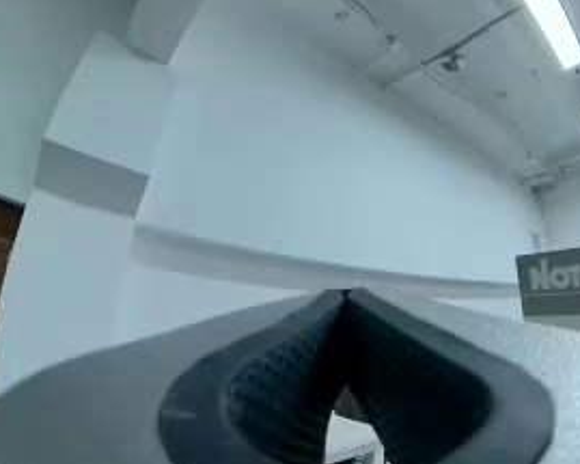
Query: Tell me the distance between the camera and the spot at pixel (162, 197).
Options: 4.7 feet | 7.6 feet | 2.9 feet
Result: 4.7 feet
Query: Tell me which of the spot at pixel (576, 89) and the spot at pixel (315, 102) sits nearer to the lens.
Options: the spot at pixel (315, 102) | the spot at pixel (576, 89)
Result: the spot at pixel (315, 102)
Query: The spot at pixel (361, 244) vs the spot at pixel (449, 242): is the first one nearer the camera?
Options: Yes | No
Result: Yes
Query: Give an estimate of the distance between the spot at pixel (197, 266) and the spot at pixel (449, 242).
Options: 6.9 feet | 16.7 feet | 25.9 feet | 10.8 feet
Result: 6.9 feet
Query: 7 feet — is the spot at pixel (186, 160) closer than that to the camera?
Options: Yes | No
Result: Yes
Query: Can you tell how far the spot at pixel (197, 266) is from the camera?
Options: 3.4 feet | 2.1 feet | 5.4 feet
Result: 5.4 feet
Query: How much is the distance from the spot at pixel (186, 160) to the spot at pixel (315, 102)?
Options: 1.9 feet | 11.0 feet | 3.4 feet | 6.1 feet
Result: 3.4 feet
